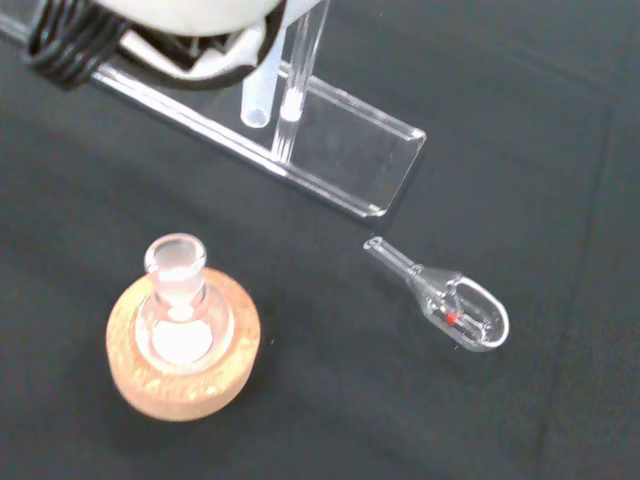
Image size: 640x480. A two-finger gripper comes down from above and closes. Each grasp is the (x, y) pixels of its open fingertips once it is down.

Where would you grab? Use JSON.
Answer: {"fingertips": [[124, 285], [210, 263]]}

